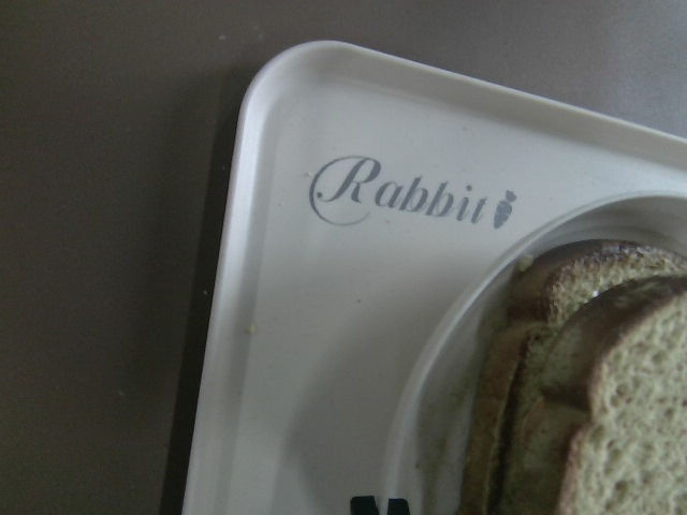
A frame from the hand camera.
please estimate depth for the sandwich seen at column 601, row 408
I need it in mm.
138 mm
What distance is the spot at pixel column 135, row 140 from the camera at, in mm?
172 mm
Along the viewing direction, how far away is the spot at pixel column 304, row 204, in mm?
184 mm
Give me the range from the camera to the spot at pixel column 110, row 142. I need it in mm.
169 mm
